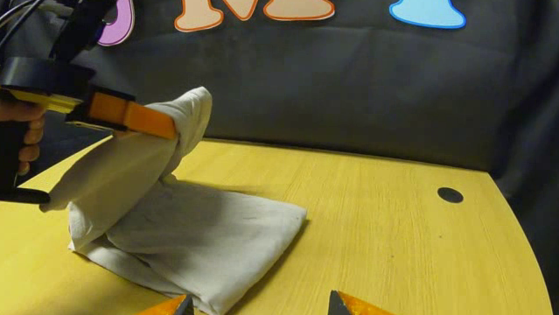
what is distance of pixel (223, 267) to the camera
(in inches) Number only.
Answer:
11.6
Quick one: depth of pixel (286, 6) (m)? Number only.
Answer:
0.522
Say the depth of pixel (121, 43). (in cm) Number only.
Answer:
64.2
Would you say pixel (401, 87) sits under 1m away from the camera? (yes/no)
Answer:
yes
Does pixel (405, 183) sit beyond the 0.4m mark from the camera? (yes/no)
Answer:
yes
